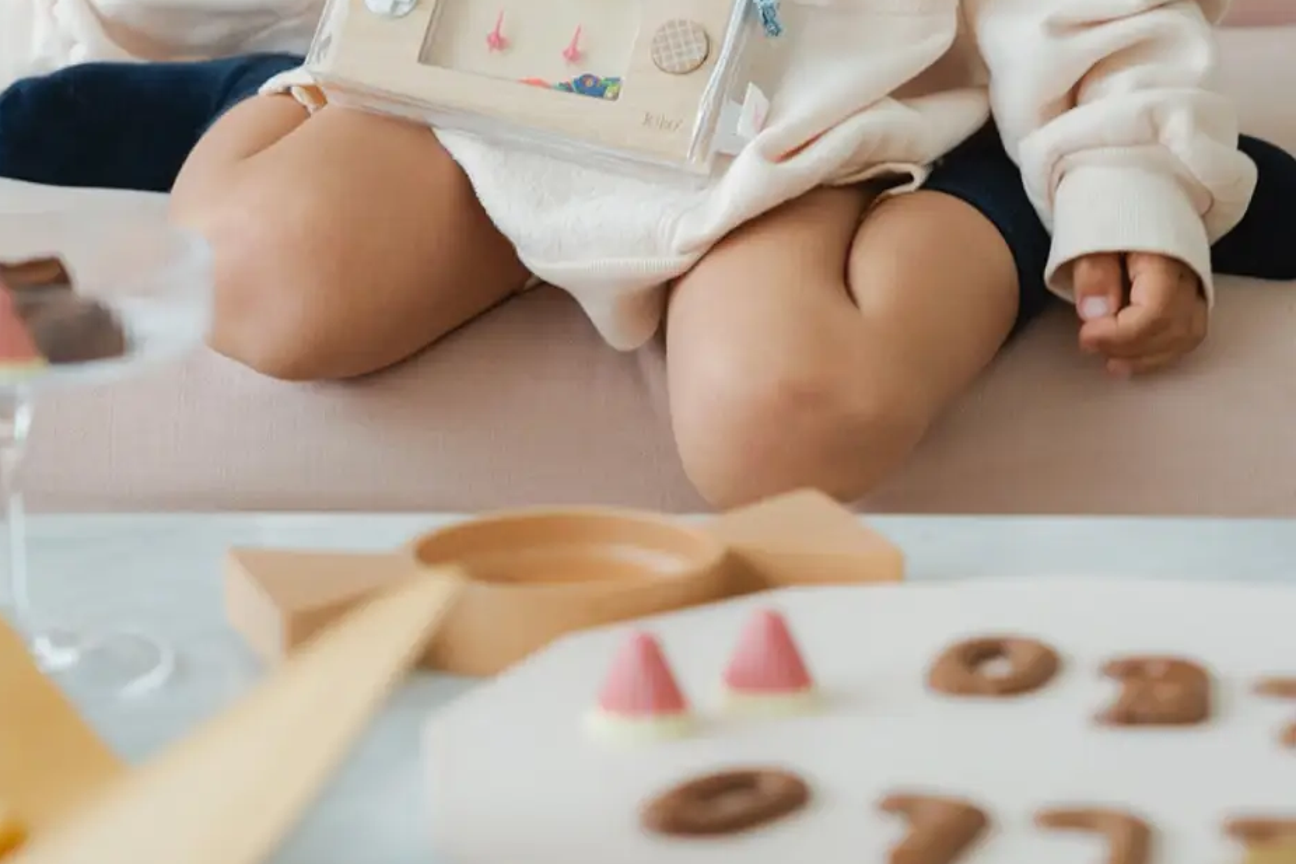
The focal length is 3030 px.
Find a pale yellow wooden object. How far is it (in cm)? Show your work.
Pixel: (566, 577)
Edge pixels: (227, 607), (897, 549)
Apparent span = sqrt((897 - 227)^2 + (607 - 549)^2) = 673 px
True span ≈ 18.0 cm
Distance from the camera = focal length * true span / apparent span = 3030 * 18.0 / 673 = 81.0 cm
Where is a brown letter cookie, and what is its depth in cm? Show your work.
Pixel: (725, 804)
Edge pixels: (644, 819), (809, 790)
Apparent span = sqrt((809 - 644)^2 + (819 - 790)^2) = 168 px
True span ≈ 3.7 cm
Distance from the camera = focal length * true span / apparent span = 3030 * 3.7 / 168 = 66.7 cm
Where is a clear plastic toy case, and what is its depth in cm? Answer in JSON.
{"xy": [545, 37], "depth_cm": 122.5}
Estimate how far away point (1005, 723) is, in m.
0.71
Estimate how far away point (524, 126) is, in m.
1.21
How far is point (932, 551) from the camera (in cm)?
85.6
